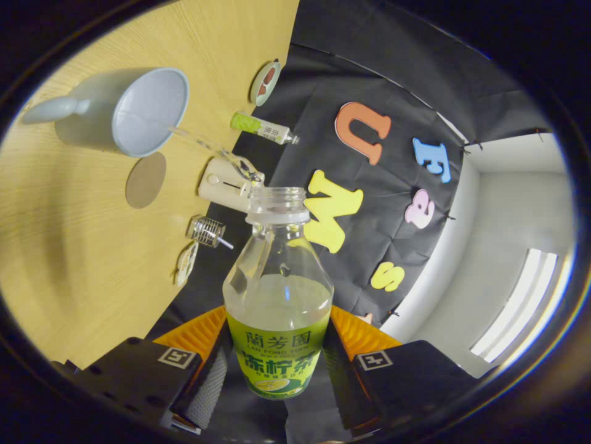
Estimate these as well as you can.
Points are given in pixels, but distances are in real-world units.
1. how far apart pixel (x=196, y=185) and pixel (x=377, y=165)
A string stretched from pixel (x=196, y=185) to pixel (x=377, y=165) would measure 79.9 centimetres.
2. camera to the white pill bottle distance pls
This image doesn't seem to have a white pill bottle in it.
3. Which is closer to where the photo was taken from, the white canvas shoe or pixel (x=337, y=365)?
I can't tell, because I don't see any white canvas shoe.
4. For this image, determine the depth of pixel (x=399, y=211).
Relative to the camera, pixel (x=399, y=211) sits at a depth of 96.2 centimetres.
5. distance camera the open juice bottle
Along the camera's viewing axis, the open juice bottle is 8.7 centimetres out.
